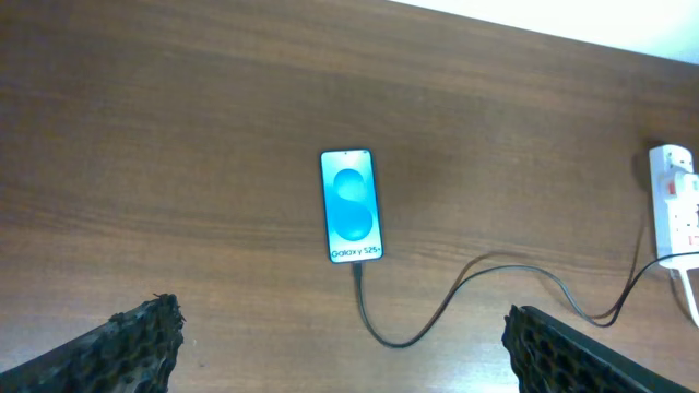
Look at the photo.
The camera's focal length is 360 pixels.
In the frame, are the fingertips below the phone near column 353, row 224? Yes
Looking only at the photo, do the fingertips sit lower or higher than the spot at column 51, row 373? Higher
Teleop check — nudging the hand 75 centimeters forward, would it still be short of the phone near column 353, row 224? No
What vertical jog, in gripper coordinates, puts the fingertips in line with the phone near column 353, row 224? Down by 18.0 centimeters
